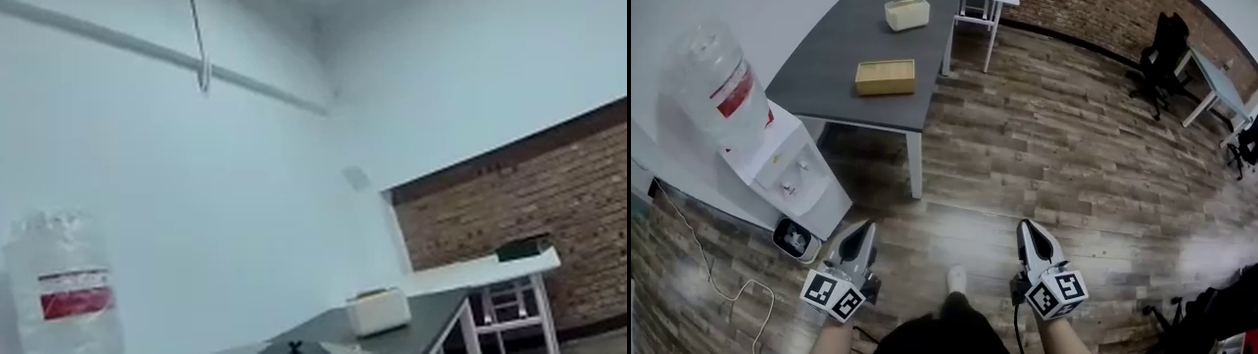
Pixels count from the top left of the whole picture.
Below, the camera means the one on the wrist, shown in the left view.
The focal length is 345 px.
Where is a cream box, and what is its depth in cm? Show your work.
Pixel: (375, 311)
Edge pixels: (347, 318), (408, 303)
Apparent size = √((408 − 347)² + (318 − 303)²) = 63 px
Real size ≈ 20.5 cm
Depth = focal length × real size / apparent size = 345 × 20.5 / 63 = 112.3 cm
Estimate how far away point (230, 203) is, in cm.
153.5
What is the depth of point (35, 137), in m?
0.947
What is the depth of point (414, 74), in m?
2.383
